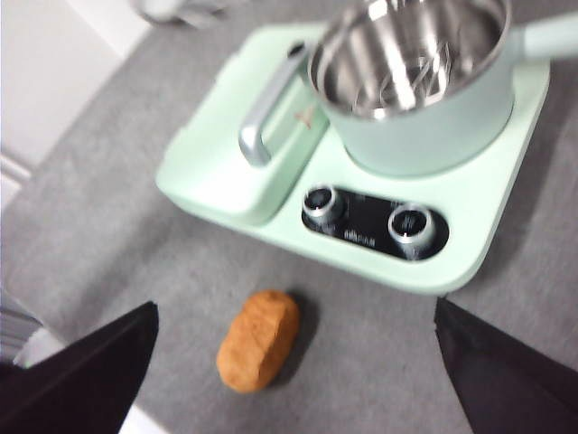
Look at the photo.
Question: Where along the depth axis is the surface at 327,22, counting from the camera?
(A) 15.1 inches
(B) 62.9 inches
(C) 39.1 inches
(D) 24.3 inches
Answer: D

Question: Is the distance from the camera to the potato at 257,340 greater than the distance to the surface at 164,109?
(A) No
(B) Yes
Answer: A

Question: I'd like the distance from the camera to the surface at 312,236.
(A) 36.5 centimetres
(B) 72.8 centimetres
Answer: A

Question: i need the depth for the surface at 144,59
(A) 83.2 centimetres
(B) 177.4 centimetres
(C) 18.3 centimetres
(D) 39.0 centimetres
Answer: A

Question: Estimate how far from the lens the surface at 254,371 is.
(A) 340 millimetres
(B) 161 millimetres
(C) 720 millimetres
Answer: A

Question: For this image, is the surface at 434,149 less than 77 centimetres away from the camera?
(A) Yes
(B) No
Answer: A

